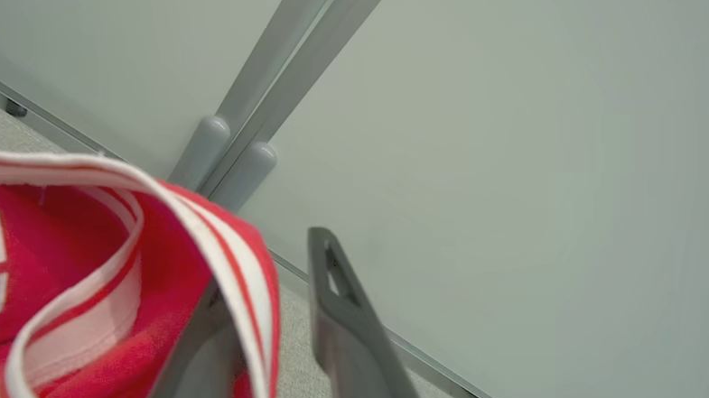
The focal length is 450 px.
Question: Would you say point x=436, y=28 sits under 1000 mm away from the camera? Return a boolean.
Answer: true

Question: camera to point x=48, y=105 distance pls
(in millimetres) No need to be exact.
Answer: About 520 mm from the camera.

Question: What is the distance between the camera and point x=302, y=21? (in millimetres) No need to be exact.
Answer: Close to 443 mm.

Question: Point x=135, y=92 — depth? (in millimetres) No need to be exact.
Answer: Close to 502 mm.

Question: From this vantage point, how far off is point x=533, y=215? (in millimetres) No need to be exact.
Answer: Roughly 578 mm from the viewpoint.

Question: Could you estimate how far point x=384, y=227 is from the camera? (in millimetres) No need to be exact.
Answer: I'd say 617 mm.

